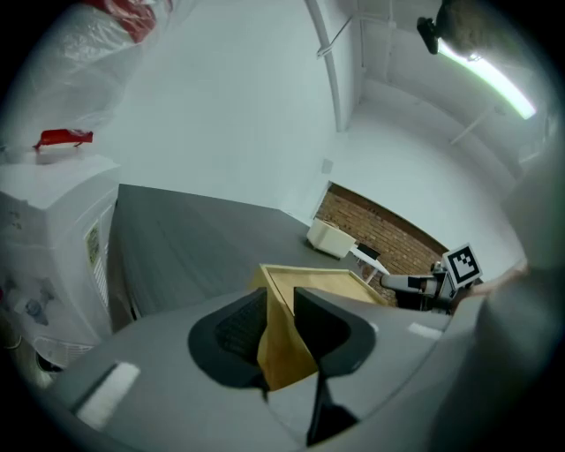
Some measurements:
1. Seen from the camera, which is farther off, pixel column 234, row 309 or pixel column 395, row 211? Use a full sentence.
Ranking pixel column 234, row 309 and pixel column 395, row 211 by depth, the farther comes out as pixel column 395, row 211.
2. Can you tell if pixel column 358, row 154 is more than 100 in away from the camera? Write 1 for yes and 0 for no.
0
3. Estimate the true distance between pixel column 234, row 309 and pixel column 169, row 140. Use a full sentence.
The distance of pixel column 234, row 309 from pixel column 169, row 140 is about 22.2 in.
